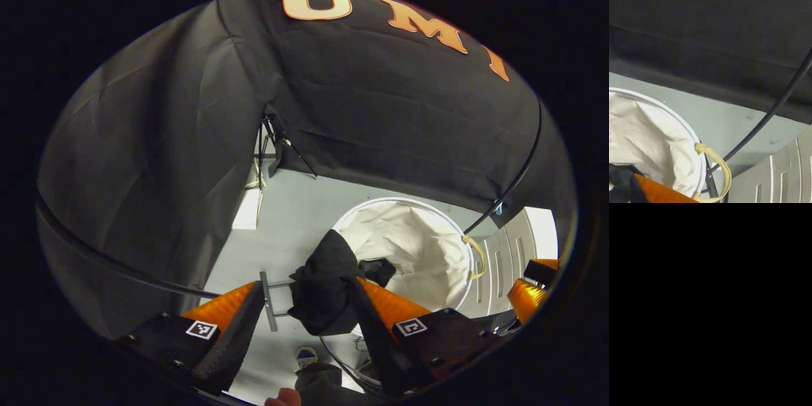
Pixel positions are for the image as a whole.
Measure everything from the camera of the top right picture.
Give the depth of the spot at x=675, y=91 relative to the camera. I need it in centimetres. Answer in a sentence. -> Seen from the camera, the spot at x=675, y=91 lies at a depth of 105.8 centimetres.
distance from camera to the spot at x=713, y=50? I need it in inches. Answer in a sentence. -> The spot at x=713, y=50 has a depth from the camera of 36.7 inches.
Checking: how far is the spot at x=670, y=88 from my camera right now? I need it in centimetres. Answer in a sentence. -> Measured from the camera, the spot at x=670, y=88 is 105.1 centimetres away.
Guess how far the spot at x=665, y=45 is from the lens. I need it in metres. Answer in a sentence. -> The z-distance from the camera to the spot at x=665, y=45 is 0.905 metres.
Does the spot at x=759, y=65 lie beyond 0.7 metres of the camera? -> Yes
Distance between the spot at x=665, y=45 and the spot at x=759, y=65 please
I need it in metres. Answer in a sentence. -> The real-world distance between the spot at x=665, y=45 and the spot at x=759, y=65 is approximately 0.437 metres.
